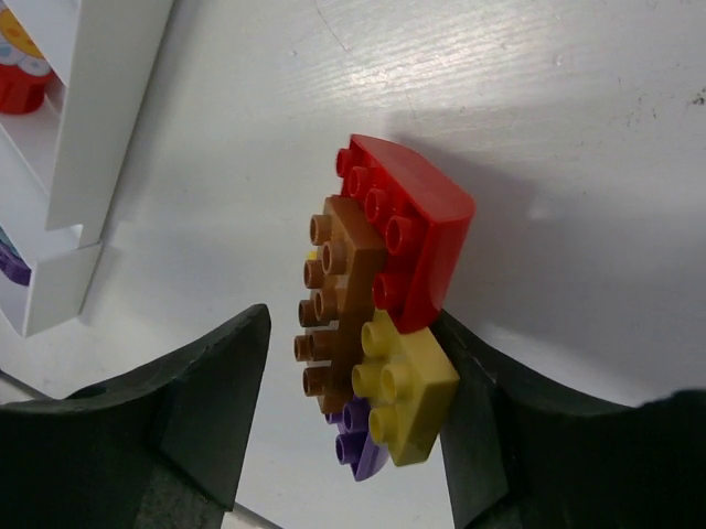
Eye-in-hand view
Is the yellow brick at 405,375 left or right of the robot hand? Easy: right.
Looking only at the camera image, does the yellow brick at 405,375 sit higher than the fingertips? No.
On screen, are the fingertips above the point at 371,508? Yes.
